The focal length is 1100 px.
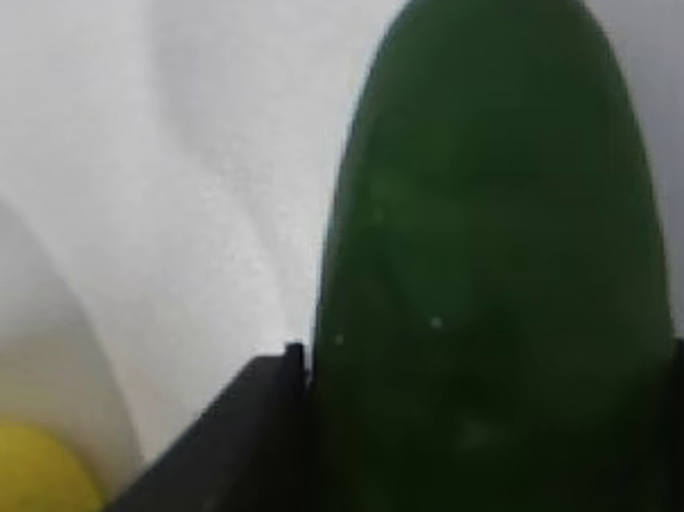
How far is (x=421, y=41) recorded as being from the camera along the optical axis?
0.107m

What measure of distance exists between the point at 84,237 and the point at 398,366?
0.220ft

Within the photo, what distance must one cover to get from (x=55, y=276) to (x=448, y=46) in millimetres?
75

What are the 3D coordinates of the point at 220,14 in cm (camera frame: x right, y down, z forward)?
(-1.5, -3.0, 13.9)

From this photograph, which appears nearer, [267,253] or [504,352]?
[504,352]

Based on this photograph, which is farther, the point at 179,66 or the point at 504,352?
the point at 179,66

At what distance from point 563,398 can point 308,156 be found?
0.053 m

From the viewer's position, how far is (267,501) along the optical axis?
0.329 ft

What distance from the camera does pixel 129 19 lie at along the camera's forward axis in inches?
5.61

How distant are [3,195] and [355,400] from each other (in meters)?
0.074

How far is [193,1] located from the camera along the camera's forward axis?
0.139 metres

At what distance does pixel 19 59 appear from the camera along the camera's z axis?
0.494 ft

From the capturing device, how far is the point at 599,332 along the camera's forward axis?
10.0 centimetres

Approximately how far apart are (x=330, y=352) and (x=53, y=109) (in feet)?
0.207

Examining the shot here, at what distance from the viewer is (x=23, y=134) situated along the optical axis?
0.503 feet

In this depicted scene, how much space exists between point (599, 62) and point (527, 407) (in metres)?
0.036

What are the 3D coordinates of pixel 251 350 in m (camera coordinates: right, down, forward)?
(-0.012, 0.012, 0.148)

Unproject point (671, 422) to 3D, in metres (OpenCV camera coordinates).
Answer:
(0.033, 0.017, 0.108)

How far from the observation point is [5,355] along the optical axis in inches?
6.46

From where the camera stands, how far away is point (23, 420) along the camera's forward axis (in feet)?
0.526
